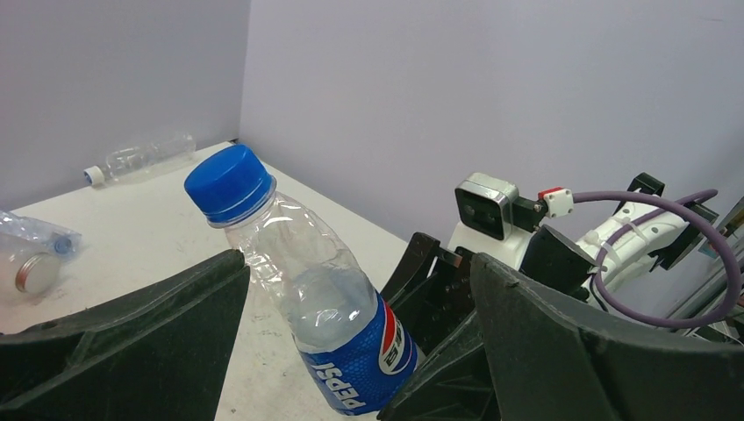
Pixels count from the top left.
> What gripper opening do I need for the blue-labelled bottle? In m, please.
~0.042m
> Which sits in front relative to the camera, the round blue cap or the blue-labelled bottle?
the round blue cap
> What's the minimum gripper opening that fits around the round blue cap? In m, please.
~0.029m
